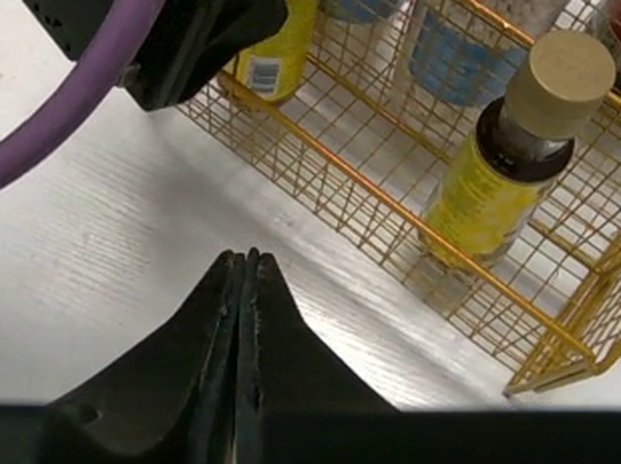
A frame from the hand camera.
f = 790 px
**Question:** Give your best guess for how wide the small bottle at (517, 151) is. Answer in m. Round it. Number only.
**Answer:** 0.04

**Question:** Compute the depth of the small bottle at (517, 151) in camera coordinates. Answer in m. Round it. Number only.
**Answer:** 0.28

